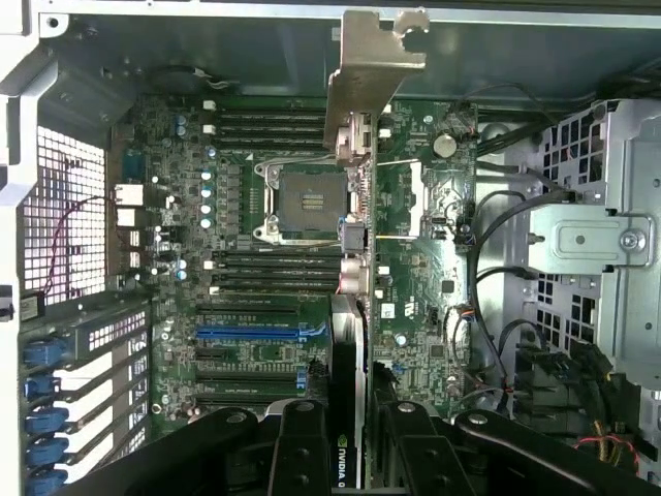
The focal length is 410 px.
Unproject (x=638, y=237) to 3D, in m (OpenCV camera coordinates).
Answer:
(0.215, -0.011, 0.280)

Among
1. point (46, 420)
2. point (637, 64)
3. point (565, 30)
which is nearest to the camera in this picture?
point (565, 30)

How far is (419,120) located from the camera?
1.161 ft

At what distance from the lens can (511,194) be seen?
367mm

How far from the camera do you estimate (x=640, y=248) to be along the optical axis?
0.280 m

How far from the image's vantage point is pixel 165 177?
356 millimetres

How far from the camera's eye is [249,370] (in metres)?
0.363

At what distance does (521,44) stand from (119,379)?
358mm

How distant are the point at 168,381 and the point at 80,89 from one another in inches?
9.73

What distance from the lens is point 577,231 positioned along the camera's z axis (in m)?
0.279

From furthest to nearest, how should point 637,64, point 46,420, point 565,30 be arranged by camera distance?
1. point 637,64
2. point 46,420
3. point 565,30

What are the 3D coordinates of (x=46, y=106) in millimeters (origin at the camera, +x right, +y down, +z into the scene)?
(-161, -83, 229)

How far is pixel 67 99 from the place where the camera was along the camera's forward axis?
242mm

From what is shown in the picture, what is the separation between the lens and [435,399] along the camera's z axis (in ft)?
1.199

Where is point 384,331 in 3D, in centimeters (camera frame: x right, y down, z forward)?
(4.9, 7.0, 36.2)

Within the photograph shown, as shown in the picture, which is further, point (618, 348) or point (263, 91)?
point (263, 91)

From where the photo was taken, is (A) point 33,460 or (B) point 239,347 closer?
(A) point 33,460

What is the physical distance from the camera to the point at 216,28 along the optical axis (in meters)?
0.221

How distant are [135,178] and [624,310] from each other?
0.394m

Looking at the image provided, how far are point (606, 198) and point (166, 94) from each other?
1.165 ft

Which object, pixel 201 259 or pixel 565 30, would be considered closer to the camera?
pixel 565 30

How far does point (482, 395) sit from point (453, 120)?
244mm

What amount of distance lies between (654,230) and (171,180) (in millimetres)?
375
